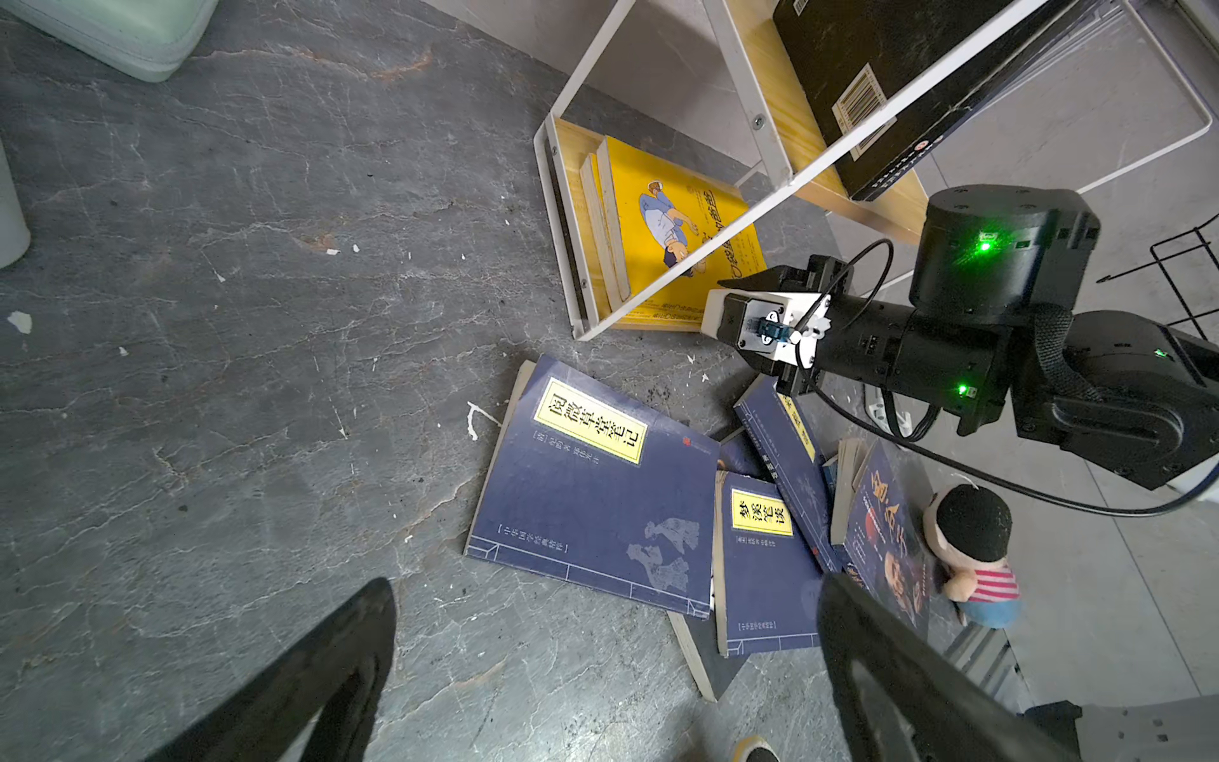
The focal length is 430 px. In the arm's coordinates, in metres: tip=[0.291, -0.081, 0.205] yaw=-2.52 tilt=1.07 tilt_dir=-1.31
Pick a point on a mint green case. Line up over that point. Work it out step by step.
Mint green case: at (141, 35)
Going straight down, the gripper lands at: (414, 612)
Error right in the picture ~ -0.197 m
Error up in the picture ~ 0.253 m
Picture right, in the arm's axes = (cos(yaw), sin(yaw)) = (cos(-2.52), sin(-2.52)) = (-0.813, -0.582)
Picture up, in the arm's axes = (-sin(yaw), cos(yaw)) = (0.582, -0.813)
Move = error right * picture right + error up * picture up = -0.197 * (-0.813, -0.582) + 0.253 * (0.582, -0.813) = (0.307, -0.091) m
Goal = tip + move = (0.291, -0.081) + (0.307, -0.091) = (0.598, -0.172) m
Distance to move = sqrt(0.307**2 + (-0.091)**2) = 0.320 m
Lined up to begin with (within 0.02 m)? 0.320 >= 0.02, so no
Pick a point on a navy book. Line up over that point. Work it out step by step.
Navy book: at (594, 512)
Going straight down, the gripper lands at: (414, 612)
Error right in the picture ~ 0.107 m
Error up in the picture ~ 0.058 m
Picture right, in the arm's axes = (cos(yaw), sin(yaw)) = (cos(-2.52), sin(-2.52)) = (-0.813, -0.582)
Picture up, in the arm's axes = (-sin(yaw), cos(yaw)) = (0.582, -0.813)
Move = error right * picture right + error up * picture up = 0.107 * (-0.813, -0.582) + 0.058 * (0.582, -0.813) = (-0.053, -0.109) m
Goal = tip + move = (0.291, -0.081) + (-0.053, -0.109) = (0.238, -0.190) m
Distance to move = sqrt((-0.053)**2 + (-0.109)**2) = 0.121 m
Lined up to begin with (within 0.02 m)? 0.121 >= 0.02, so no
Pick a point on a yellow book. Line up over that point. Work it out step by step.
Yellow book: at (670, 207)
Going straight down, the gripper lands at: (414, 612)
Error right in the picture ~ 0.155 m
Error up in the picture ~ 0.314 m
Picture right, in the arm's axes = (cos(yaw), sin(yaw)) = (cos(-2.52), sin(-2.52)) = (-0.813, -0.582)
Picture up, in the arm's axes = (-sin(yaw), cos(yaw)) = (0.582, -0.813)
Move = error right * picture right + error up * picture up = 0.155 * (-0.813, -0.582) + 0.314 * (0.582, -0.813) = (0.057, -0.345) m
Goal = tip + move = (0.291, -0.081) + (0.057, -0.345) = (0.348, -0.426) m
Distance to move = sqrt(0.057**2 + (-0.345)**2) = 0.350 m
Lined up to begin with (within 0.02 m)? 0.350 >= 0.02, so no
